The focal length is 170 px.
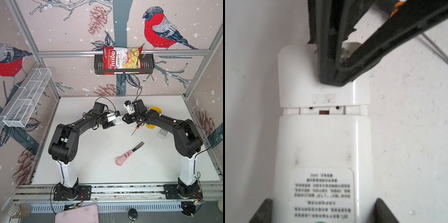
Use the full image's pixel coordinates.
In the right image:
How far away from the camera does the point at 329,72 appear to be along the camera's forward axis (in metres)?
0.09

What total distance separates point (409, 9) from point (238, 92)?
0.690ft

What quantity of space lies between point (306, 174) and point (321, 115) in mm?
30

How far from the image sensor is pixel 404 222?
0.15 metres

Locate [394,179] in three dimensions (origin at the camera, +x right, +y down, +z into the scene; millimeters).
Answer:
(50, 56, 161)

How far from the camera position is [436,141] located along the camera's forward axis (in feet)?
0.53

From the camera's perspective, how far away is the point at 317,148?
91mm

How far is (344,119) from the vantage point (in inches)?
3.75

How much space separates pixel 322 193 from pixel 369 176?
0.03 metres

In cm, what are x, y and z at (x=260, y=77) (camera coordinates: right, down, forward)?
(-9.7, -4.1, 21.2)

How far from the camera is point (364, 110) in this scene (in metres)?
0.10

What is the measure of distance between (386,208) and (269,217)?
5.7 centimetres

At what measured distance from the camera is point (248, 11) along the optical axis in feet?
0.79

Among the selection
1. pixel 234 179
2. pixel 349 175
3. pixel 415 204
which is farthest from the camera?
pixel 234 179

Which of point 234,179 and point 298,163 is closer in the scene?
point 298,163

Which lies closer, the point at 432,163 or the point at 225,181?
the point at 432,163

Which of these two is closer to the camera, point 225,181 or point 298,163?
point 298,163

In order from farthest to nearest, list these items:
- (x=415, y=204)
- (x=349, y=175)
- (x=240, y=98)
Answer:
(x=240, y=98), (x=415, y=204), (x=349, y=175)

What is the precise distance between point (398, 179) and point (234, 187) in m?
0.17

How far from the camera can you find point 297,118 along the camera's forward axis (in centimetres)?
9.5

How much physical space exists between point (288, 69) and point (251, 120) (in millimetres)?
130

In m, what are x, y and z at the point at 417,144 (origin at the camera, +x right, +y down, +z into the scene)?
(0.072, 0.028, 0.164)

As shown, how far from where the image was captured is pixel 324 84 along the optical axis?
0.322ft
